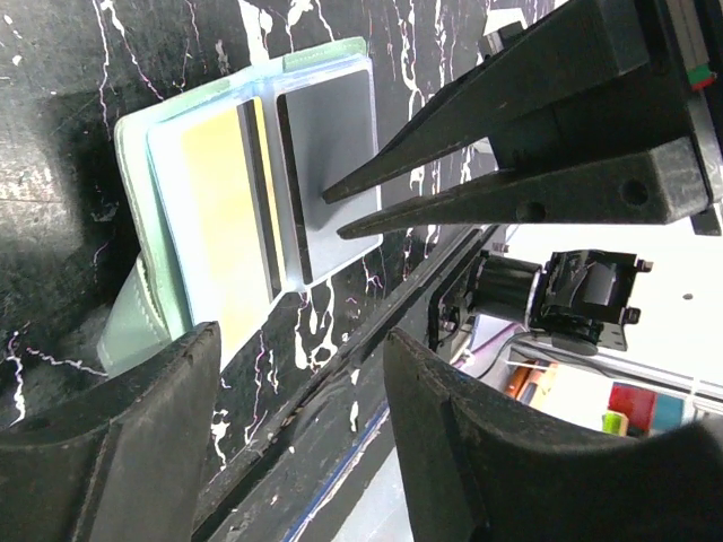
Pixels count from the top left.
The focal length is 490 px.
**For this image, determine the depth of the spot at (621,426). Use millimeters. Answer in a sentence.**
The estimated depth of the spot at (621,426) from the camera is 3037 millimetres.

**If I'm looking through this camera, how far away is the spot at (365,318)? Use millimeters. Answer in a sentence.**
The estimated depth of the spot at (365,318) from the camera is 329 millimetres.

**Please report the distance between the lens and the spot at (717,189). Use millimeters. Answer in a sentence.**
The camera sees the spot at (717,189) at a depth of 140 millimetres.

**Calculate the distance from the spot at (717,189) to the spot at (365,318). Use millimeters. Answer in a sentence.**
A string stretched from the spot at (717,189) to the spot at (365,318) would measure 217 millimetres.

